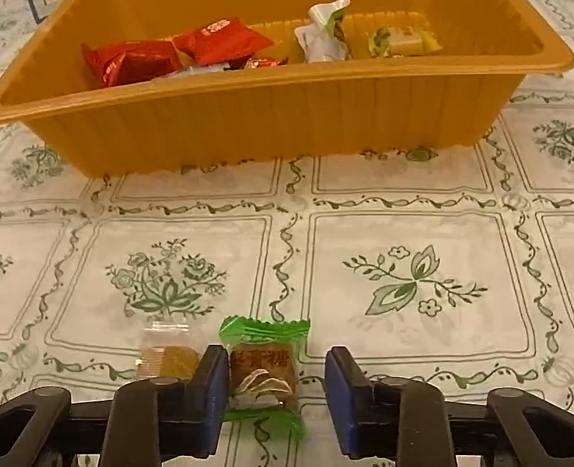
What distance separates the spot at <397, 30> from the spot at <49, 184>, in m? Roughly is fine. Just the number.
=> 0.23
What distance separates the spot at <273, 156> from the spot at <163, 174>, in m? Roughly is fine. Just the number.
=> 0.06
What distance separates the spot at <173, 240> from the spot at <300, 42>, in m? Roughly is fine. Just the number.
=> 0.16
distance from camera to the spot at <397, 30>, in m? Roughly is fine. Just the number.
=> 0.31
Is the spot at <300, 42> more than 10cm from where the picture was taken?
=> Yes
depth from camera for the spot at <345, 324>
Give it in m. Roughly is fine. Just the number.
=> 0.18
